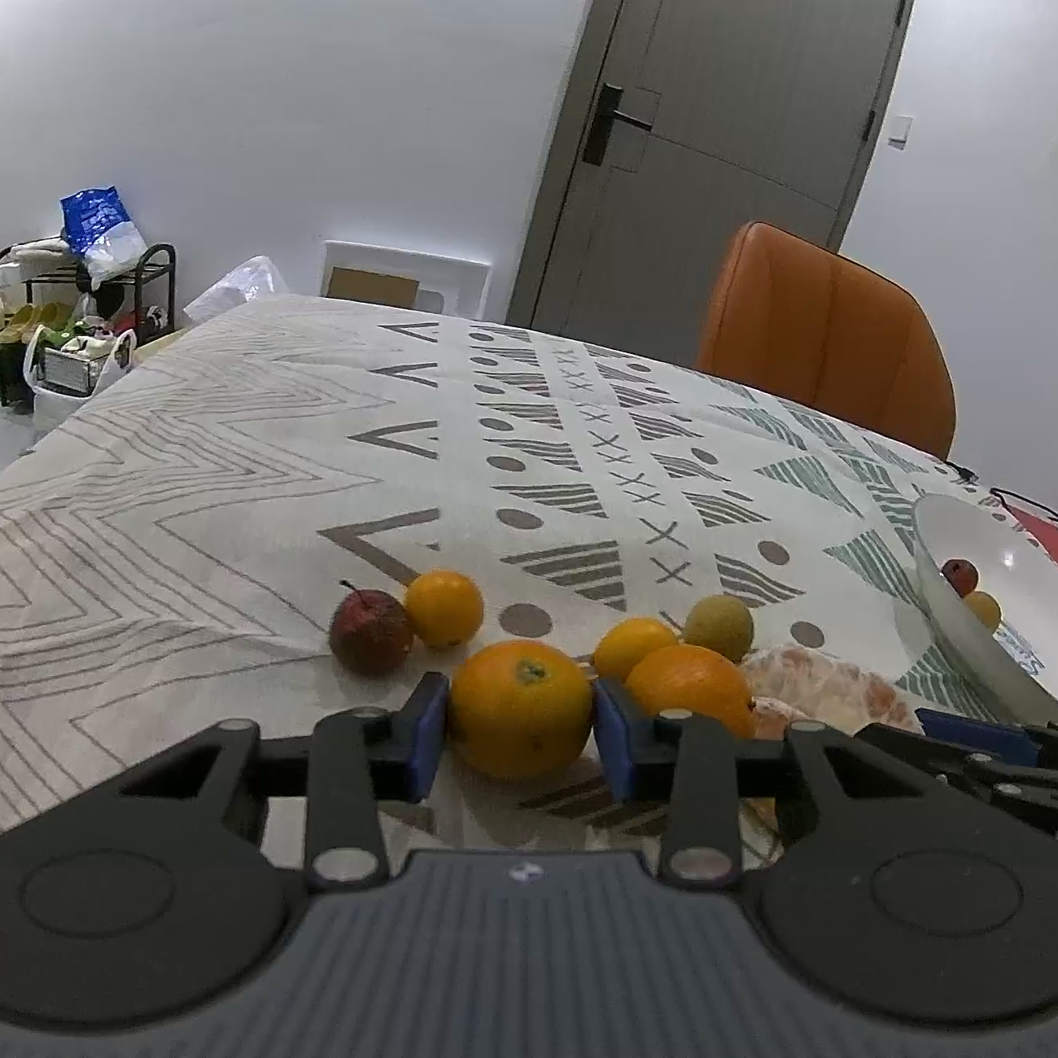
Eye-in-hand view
[INFO] width (the dark red fruit @ [369, 631]): 25 mm
[INFO] the greenish fruit @ [722, 627]/the large orange closer to camera: the large orange
[INFO] measured depth of the orange chair: 735 mm
